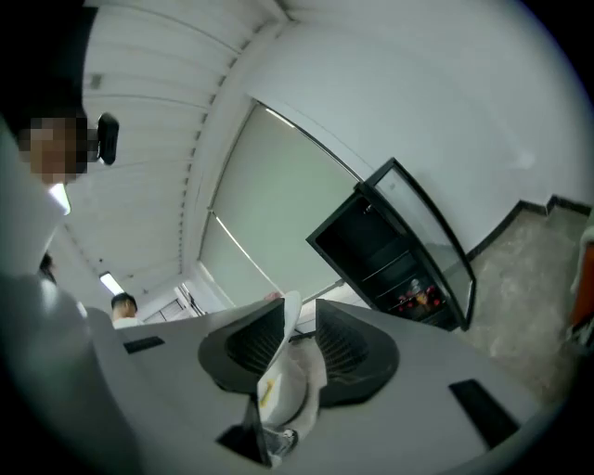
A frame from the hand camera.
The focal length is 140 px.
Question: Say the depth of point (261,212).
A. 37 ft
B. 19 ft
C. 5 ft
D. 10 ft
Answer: C

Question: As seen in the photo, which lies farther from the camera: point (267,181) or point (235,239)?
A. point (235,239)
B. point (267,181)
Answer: A

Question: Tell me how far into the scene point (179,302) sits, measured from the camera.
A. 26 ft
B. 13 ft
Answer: B

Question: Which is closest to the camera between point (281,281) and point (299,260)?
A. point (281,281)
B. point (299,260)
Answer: B

